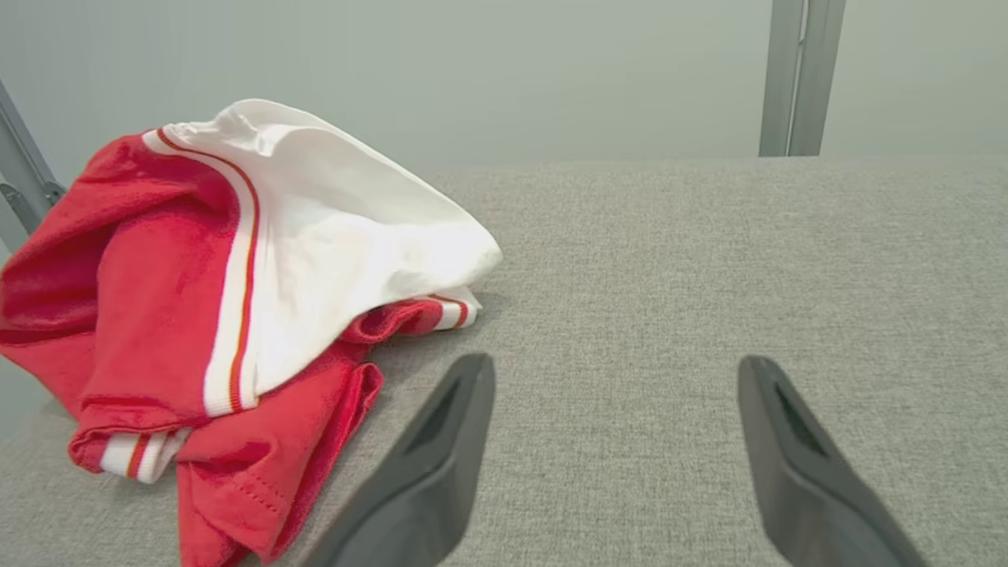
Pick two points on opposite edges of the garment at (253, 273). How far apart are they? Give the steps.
Real size ≈ 15.2 cm
Edges: (90, 470), (362, 144)
Size in pixels = √((362 − 90)² + (470 − 144)²) = 425 px
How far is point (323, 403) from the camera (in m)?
0.22
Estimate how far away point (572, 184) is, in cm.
39.6
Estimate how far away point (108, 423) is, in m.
0.21
